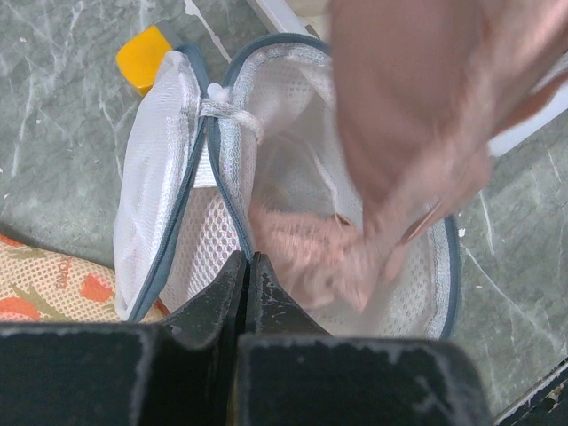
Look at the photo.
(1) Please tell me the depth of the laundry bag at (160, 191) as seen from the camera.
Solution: 16.1 centimeters
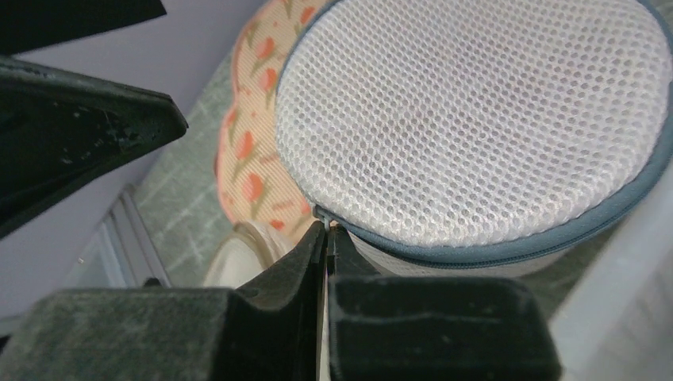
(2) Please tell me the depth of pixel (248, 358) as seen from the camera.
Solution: 4.1 centimeters
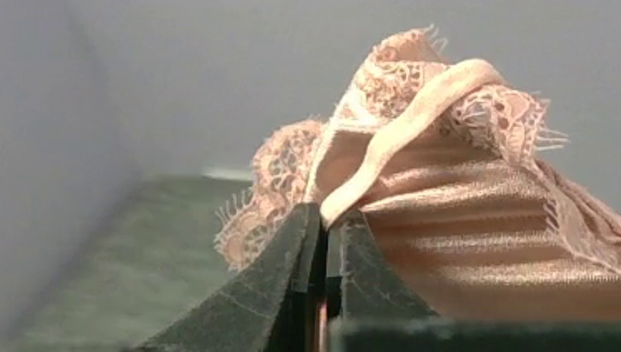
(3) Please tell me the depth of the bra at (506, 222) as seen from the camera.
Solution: 13.0 centimeters
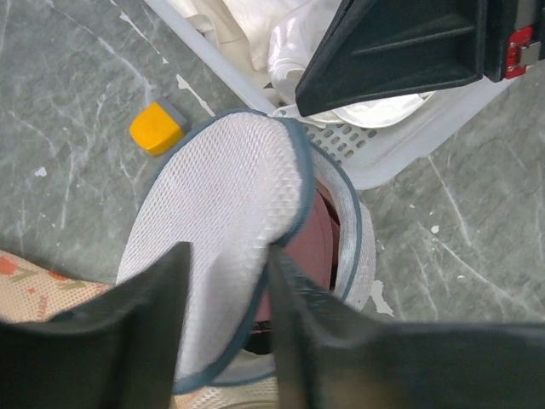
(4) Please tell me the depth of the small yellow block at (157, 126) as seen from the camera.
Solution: 35.9 centimeters
